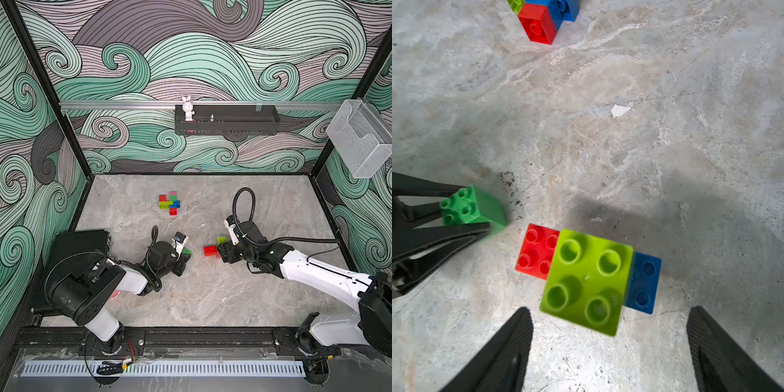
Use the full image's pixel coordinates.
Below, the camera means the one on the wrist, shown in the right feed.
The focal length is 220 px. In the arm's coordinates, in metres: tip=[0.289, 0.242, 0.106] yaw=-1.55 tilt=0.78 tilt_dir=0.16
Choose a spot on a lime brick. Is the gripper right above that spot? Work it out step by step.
Lime brick: pixel (586, 282)
Going straight down, the gripper lands at: (605, 319)
Offset right in the image ~ -0.006 m
Offset up in the image ~ 0.015 m
Image right, in the arm's axes = (cos(yaw), sin(yaw)) = (cos(-1.55), sin(-1.55)) = (0.021, -1.000)
Image up, in the arm's axes = (-sin(yaw), cos(yaw)) = (1.000, 0.021)
Move = offset right * image right + offset up * image up = -0.006 * (0.021, -1.000) + 0.015 * (1.000, 0.021) = (0.015, 0.006) m
Goal = tip + move = (0.289, 0.242) + (0.015, 0.006) = (0.304, 0.248) m
Distance to move = sqrt(0.015**2 + 0.006**2) = 0.016 m
Lined up (within 0.02 m)? 0.016 < 0.02, so yes
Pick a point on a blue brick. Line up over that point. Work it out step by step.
Blue brick: pixel (644, 282)
Going straight down, the gripper lands at: (605, 319)
Offset right in the image ~ 0.018 m
Offset up in the image ~ 0.013 m
Image right, in the arm's axes = (cos(yaw), sin(yaw)) = (cos(-1.55), sin(-1.55)) = (0.021, -1.000)
Image up, in the arm's axes = (-sin(yaw), cos(yaw)) = (1.000, 0.021)
Move = offset right * image right + offset up * image up = 0.018 * (0.021, -1.000) + 0.013 * (1.000, 0.021) = (0.013, -0.018) m
Goal = tip + move = (0.289, 0.242) + (0.013, -0.018) = (0.302, 0.224) m
Distance to move = sqrt(0.013**2 + (-0.018)**2) = 0.022 m
Lined up to begin with (within 0.02 m)? 0.022 >= 0.02, so no
